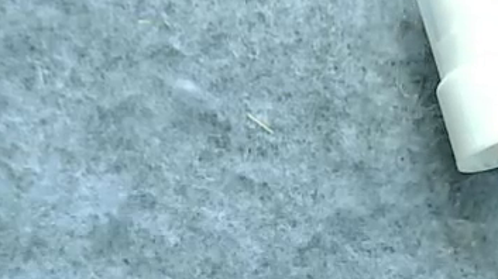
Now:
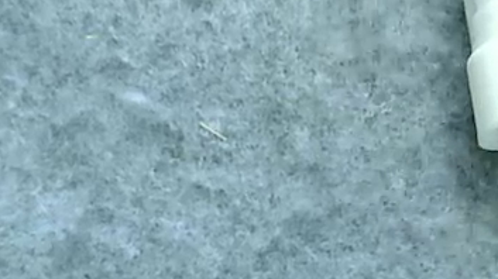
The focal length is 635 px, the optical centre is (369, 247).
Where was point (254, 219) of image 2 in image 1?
[296, 213]
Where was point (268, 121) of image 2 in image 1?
[316, 117]
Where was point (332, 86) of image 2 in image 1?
[382, 85]
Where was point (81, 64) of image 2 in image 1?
[131, 48]
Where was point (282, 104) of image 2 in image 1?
[331, 101]
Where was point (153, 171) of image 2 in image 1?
[197, 159]
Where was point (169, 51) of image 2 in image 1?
[221, 41]
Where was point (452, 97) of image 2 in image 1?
out of view
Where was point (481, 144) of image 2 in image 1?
moved
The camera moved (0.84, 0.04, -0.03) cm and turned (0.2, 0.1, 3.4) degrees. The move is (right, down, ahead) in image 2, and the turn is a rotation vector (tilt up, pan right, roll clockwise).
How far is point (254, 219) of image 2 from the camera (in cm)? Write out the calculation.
In image 1: (296, 213)
Lens distortion: small
With the camera's turn undone = (296, 213) rotated by (-0.2, -0.1, -3.4) degrees = (293, 220)
Shift in x = 293 - 254 = 39 px
Pixels from centre = 293 - 369 = -76 px
Depth = (focal length * move right - pixels from centre * move ahead) / shift = (635 * 0.84 - (-76) * (-0.03)) / 39 = (533.4 - 2.28) / 39 = 531.12 / 39 = 13.6 cm
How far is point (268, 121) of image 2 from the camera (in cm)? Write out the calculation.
In image 1: (316, 117)
Lens distortion: small
With the camera's turn undone = (316, 117) rotated by (-0.2, -0.1, -3.4) degrees = (307, 123)
Shift in x = 307 - 268 = 39 px
Pixels from centre = 307 - 369 = -62 px
Depth = (focal length * move right - pixels from centre * move ahead) / shift = (635 * 0.84 - (-62) * (-0.03)) / 39 = (533.4 - 1.86) / 39 = 531.54 / 39 = 13.6 cm
